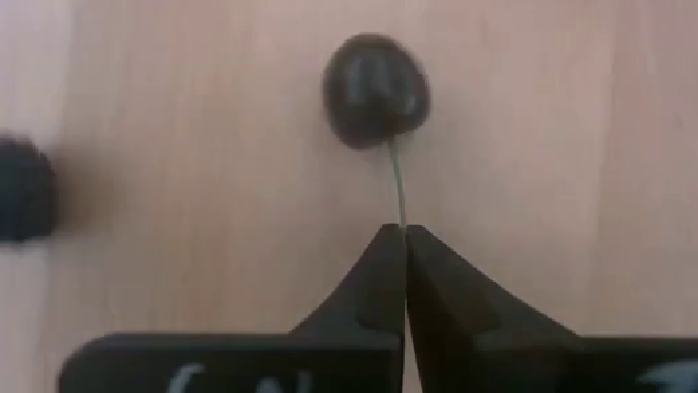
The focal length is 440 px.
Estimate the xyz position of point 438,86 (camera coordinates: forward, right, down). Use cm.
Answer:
(11.3, 2.4, -2.9)

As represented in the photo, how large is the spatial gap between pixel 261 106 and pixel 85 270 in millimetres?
63

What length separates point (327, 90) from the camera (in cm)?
10.9

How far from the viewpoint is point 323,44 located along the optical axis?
114mm

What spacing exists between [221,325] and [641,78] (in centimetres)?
12.8

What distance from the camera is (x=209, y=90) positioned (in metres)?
0.115

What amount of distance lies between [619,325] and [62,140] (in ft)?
0.507

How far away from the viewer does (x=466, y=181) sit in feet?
0.371

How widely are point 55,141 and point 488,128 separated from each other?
0.114m

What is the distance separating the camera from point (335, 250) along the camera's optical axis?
0.114 meters

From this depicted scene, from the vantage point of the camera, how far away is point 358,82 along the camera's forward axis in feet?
0.338

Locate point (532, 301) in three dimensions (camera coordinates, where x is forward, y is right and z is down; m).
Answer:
(0.113, 0.048, 0.027)

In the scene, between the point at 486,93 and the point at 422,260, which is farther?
the point at 486,93

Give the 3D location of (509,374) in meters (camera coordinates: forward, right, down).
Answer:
(0.042, 0.016, 0.017)

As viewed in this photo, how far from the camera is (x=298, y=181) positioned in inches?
4.49

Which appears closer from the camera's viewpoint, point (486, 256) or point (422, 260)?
point (422, 260)

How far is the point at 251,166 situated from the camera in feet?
0.375

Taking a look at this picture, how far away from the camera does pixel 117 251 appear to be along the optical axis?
11.6 cm

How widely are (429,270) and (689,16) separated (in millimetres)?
102

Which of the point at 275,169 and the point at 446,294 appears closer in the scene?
the point at 446,294

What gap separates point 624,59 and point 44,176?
153 millimetres
